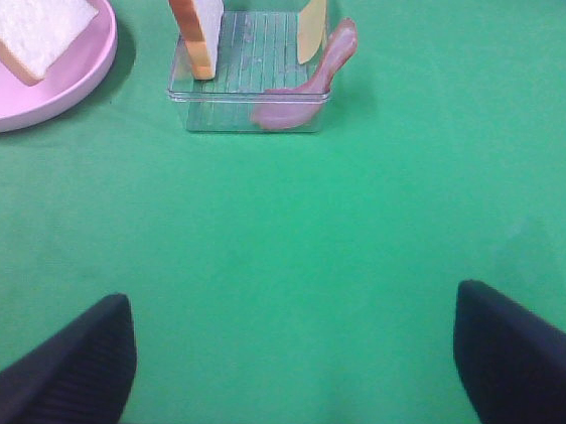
Direction to move the gripper sideways, toward the bread slice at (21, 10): left.
In camera directions, the plate at (1, 104) must be moved to the bread slice at (21, 10) by 3.2 cm to the right, 7.1 cm up and 2.8 cm back.
